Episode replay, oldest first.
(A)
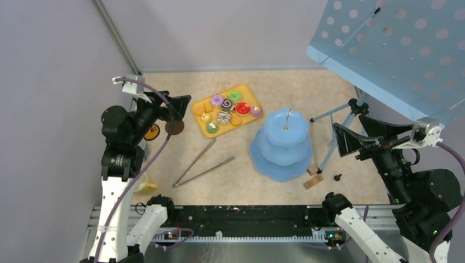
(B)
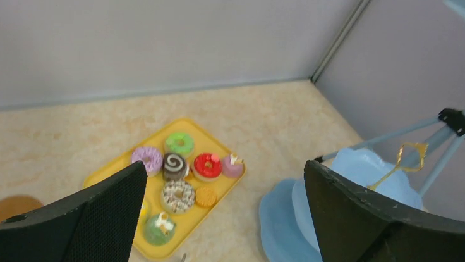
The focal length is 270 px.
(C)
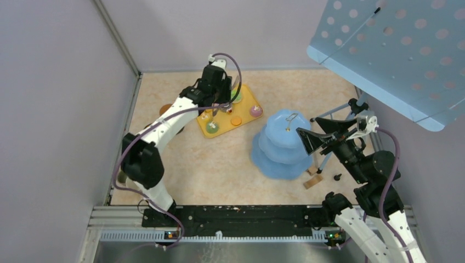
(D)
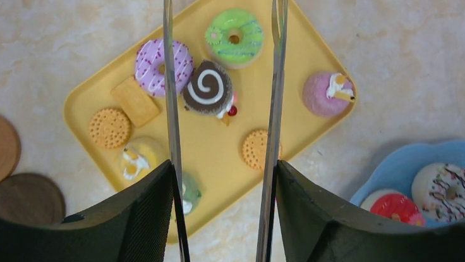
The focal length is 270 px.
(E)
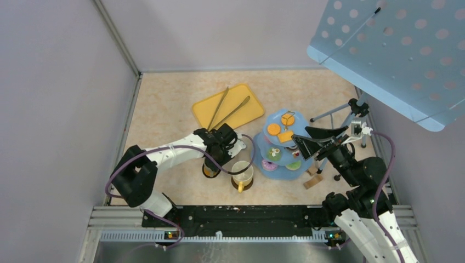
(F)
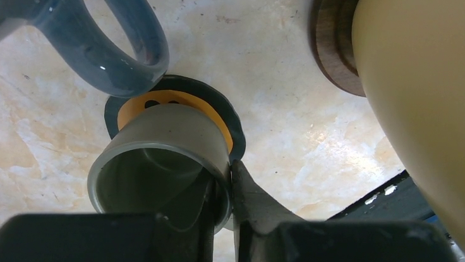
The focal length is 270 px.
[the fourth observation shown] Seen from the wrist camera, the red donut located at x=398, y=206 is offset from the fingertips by 19.8cm right.
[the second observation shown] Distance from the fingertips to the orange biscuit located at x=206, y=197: 43.7cm.
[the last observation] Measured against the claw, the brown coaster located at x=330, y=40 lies right.
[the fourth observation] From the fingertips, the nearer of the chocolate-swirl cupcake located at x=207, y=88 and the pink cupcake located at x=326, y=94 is the chocolate-swirl cupcake.
